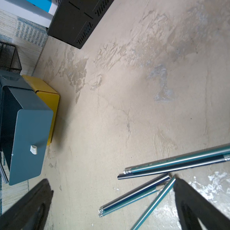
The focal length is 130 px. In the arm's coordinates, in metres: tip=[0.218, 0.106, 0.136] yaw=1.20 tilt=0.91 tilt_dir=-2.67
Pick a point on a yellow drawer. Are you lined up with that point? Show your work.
Yellow drawer: pixel (45, 93)
Spot straight below the gripper: (173, 159)
Offset right in the image ≈ -0.352 m
Offset up in the image ≈ 0.136 m
Image right, in the arm's axes = (cos(yaw), sin(yaw)) = (cos(1.20), sin(1.20)) = (0.362, 0.932)
Image up, in the arm's axes = (-sin(yaw), cos(yaw)) = (-0.932, 0.362)
Move = offset right × image right + offset up × image up = -0.352 × (0.362, 0.932) + 0.136 × (-0.932, 0.362) = (-0.254, -0.279) m
Goal = tip + move = (0.218, 0.106) + (-0.254, -0.279) = (-0.036, -0.173) m
Distance to move = √((-0.254)² + (-0.279)²) = 0.377 m
Lined up (within 0.02 m)? 0.377 ≥ 0.02, so no
